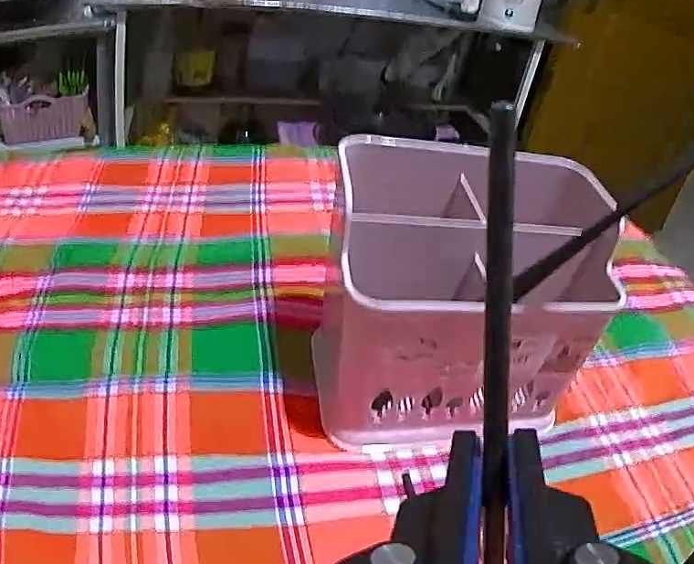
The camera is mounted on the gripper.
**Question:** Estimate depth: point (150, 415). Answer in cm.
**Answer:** 30 cm

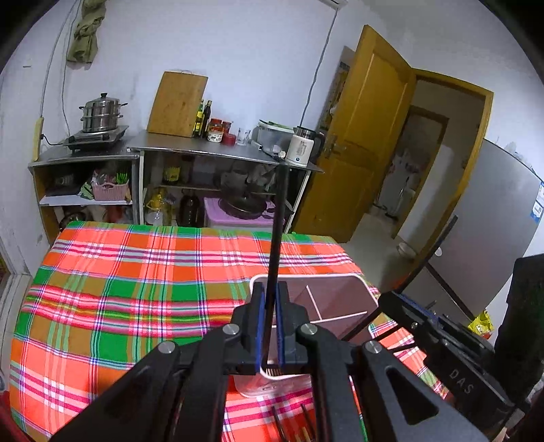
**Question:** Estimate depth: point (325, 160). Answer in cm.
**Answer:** 138 cm

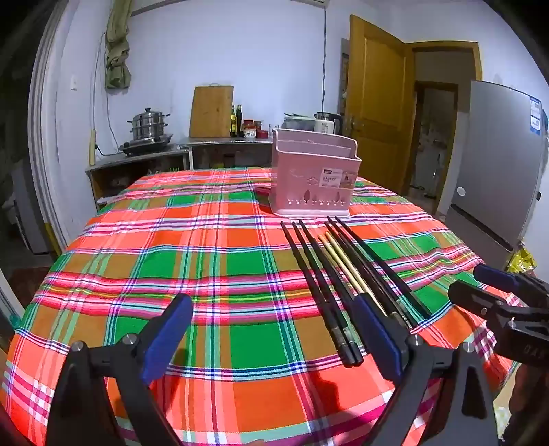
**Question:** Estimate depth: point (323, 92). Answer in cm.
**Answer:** 154 cm

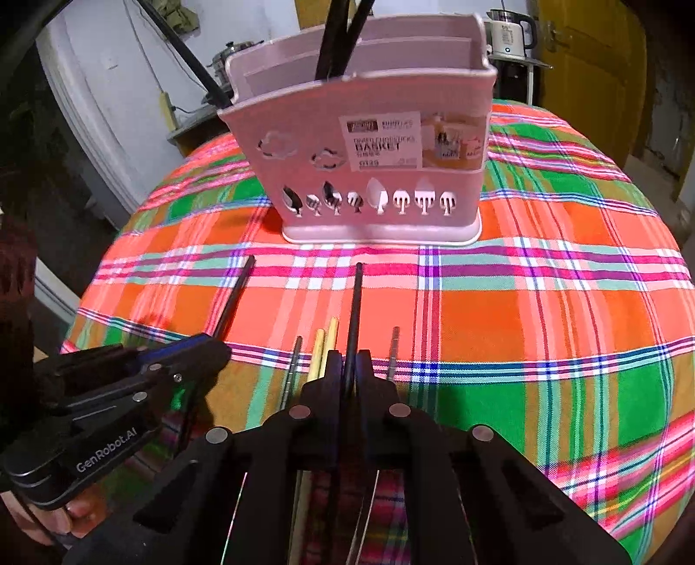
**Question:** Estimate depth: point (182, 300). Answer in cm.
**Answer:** 19 cm

